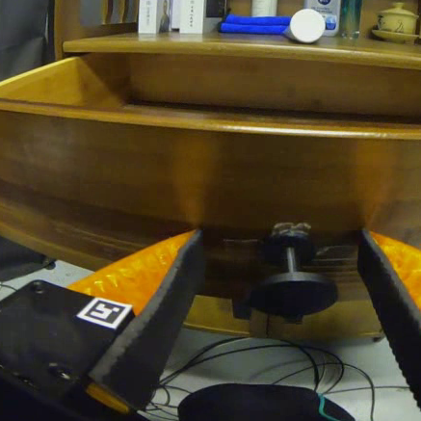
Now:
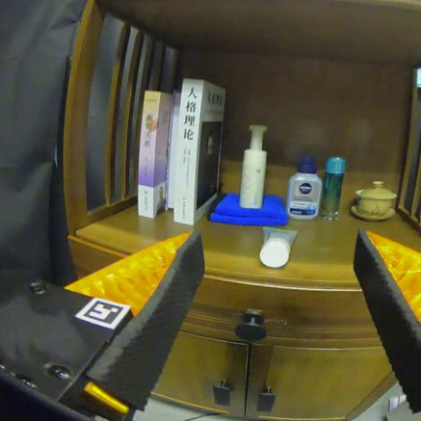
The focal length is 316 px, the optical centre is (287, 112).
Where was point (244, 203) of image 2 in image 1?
[257, 14]
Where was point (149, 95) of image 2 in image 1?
out of view
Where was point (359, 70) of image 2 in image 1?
out of view
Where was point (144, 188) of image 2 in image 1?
out of view
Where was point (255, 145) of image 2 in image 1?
out of view
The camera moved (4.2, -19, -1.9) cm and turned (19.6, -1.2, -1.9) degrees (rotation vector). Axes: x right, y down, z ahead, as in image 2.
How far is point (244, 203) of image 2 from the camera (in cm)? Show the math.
Match in image 1: (257, 14)
Lens distortion: too large to triangulate
Depth ~ 56.1 cm
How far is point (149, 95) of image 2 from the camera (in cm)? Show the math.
Match in image 1: out of view, so can't triangulate
Depth ~ 47.8 cm
